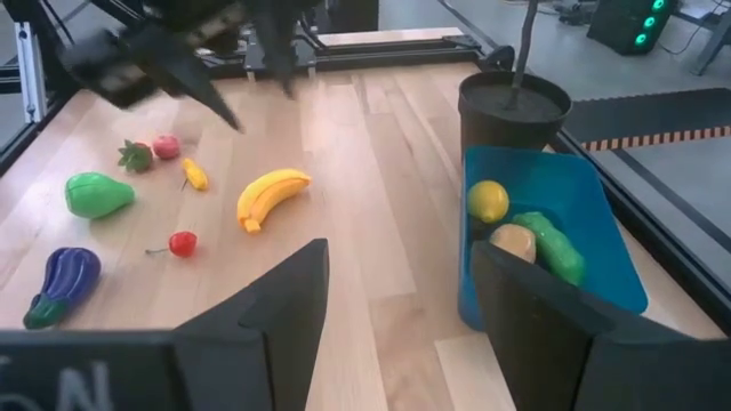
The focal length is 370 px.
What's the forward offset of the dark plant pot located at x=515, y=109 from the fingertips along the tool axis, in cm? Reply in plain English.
The approach depth from the fingertips to the dark plant pot located at x=515, y=109 is about 32.7 centimetres.

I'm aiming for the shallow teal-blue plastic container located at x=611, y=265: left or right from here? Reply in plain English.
For alignment with the shallow teal-blue plastic container located at x=611, y=265, the direction of travel is right.

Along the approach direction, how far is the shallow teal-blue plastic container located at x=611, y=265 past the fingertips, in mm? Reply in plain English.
Projected onto the approach axis, the distance from the fingertips to the shallow teal-blue plastic container located at x=611, y=265 comes to 167 millimetres.

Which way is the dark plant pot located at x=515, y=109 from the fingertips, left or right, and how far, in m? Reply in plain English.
The side offset from the fingertips to the dark plant pot located at x=515, y=109 works out to 0.158 metres right.

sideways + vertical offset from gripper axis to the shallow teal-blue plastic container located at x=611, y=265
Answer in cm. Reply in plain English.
To center the shallow teal-blue plastic container located at x=611, y=265 on the tool axis, the gripper moves 19.1 centimetres right and 9.7 centimetres down.

